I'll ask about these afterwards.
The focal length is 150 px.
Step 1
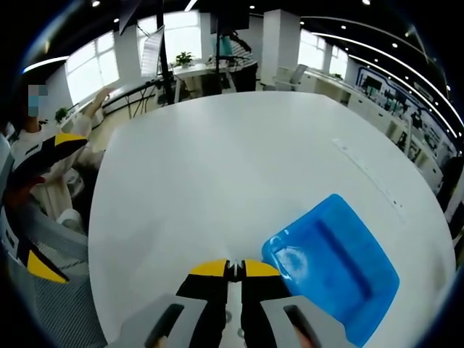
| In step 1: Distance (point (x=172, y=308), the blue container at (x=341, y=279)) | 19.8cm |
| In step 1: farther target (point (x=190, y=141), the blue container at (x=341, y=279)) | point (x=190, y=141) |
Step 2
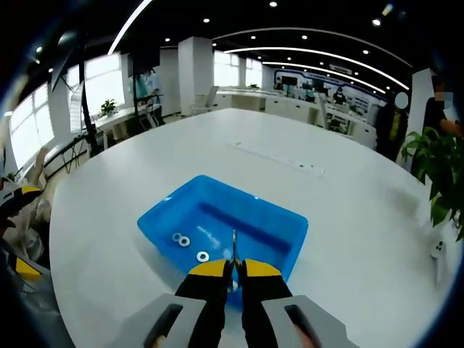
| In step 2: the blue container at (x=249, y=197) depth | 19.2cm |
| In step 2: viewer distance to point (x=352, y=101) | 303.8cm |
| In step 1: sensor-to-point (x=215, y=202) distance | 21.6cm |
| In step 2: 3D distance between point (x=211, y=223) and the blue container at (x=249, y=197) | 7.1cm |
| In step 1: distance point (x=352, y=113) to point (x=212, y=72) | 162.4cm |
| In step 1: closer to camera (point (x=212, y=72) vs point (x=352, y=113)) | point (x=352, y=113) |
